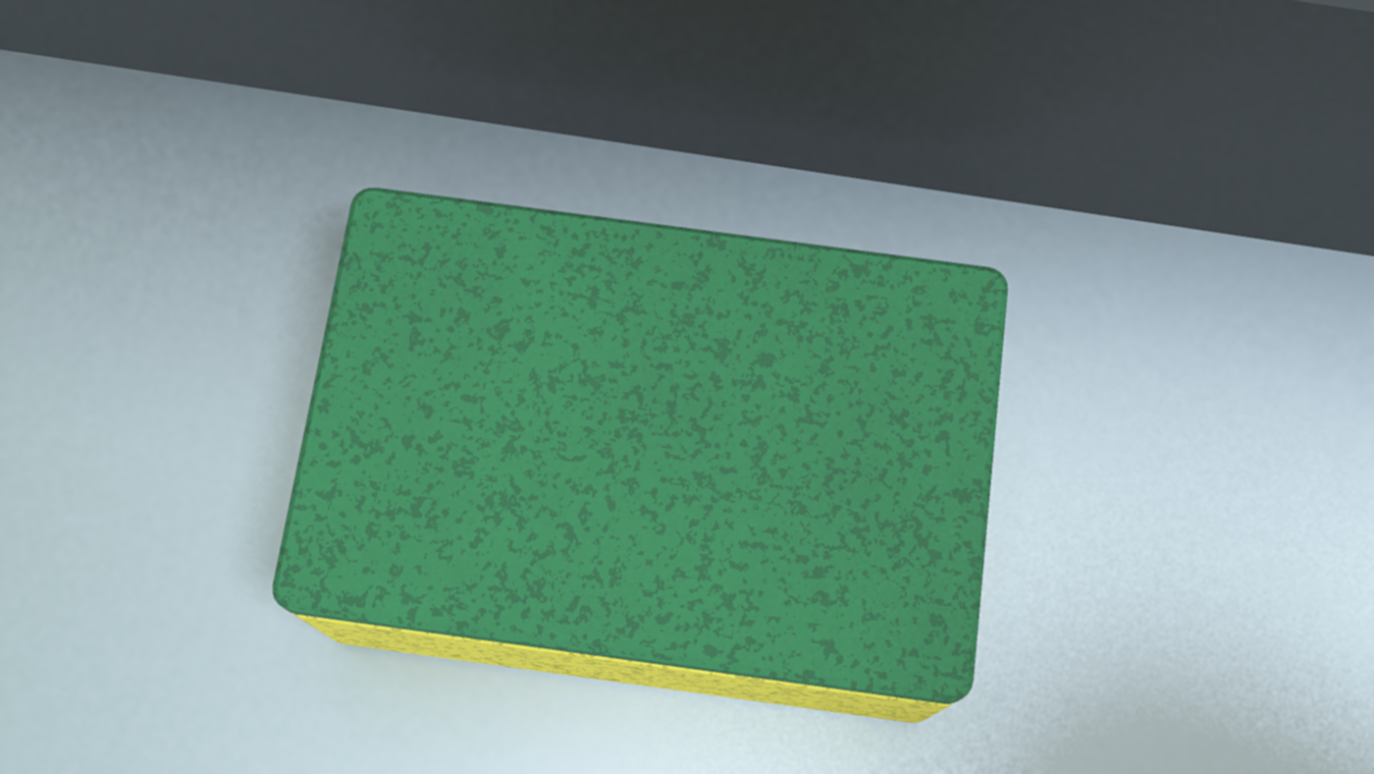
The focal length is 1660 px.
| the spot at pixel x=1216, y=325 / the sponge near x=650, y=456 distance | 106 mm |
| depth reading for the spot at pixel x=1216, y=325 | 276 mm |
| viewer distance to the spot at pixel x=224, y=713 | 258 mm |
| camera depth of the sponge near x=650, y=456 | 229 mm |
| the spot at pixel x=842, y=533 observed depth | 226 mm |
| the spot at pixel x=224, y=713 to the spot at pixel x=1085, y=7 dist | 165 mm |
